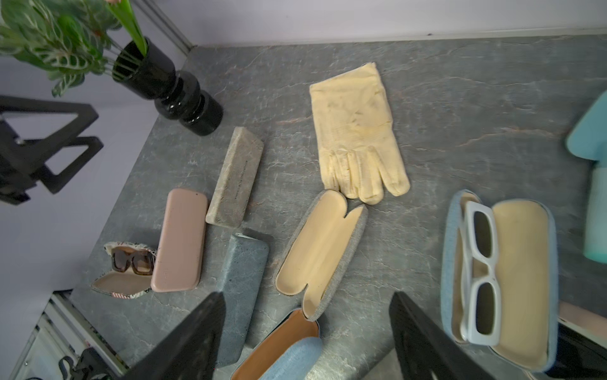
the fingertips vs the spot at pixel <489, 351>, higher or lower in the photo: higher
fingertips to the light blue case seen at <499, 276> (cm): 28
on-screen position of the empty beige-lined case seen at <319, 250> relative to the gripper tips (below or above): above
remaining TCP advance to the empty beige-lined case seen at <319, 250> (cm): 19
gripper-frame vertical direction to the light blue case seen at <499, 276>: down
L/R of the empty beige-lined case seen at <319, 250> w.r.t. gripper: right
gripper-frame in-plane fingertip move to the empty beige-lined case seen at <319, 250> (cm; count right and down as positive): 2, 14
